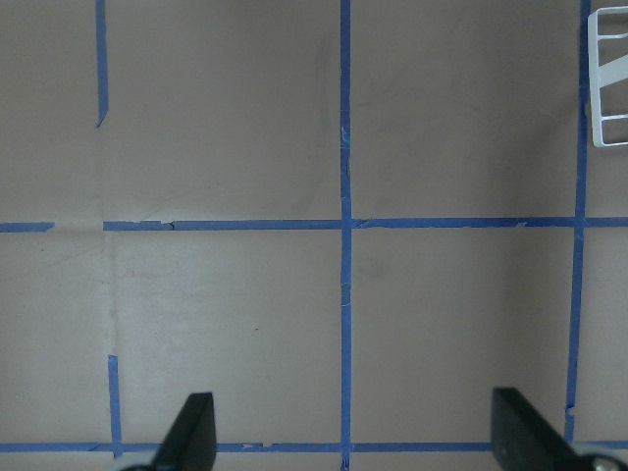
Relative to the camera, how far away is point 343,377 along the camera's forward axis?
48.3 cm

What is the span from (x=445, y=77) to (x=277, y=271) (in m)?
0.260

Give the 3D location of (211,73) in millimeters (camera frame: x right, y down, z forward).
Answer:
(-105, -163, 457)

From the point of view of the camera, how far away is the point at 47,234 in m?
0.472

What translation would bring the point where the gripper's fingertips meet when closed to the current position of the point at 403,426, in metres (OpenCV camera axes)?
(0.082, 0.146, 0.326)

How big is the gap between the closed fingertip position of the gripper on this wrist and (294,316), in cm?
32.0

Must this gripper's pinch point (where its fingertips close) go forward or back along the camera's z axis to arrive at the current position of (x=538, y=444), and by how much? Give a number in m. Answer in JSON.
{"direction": "back", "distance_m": 0.047}

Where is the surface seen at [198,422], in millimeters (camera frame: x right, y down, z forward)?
(-33, 52, 127)

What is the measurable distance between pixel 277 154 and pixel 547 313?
0.324 metres

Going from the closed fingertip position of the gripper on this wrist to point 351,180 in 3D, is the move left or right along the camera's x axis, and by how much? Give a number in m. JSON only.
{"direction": "right", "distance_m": 0.025}

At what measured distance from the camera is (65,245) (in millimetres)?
473

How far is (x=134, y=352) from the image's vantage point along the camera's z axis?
0.483 m

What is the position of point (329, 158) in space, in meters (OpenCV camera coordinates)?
(0.013, -0.078, 0.463)

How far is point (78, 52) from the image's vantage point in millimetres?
456

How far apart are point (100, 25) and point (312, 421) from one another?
0.461 meters

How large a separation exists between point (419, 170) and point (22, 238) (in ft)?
1.367

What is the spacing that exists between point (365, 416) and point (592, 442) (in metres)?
0.245

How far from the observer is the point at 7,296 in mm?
479

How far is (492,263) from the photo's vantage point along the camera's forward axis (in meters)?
0.471

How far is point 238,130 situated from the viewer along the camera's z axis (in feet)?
1.514

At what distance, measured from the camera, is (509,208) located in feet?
1.529

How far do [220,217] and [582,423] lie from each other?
1.448 ft
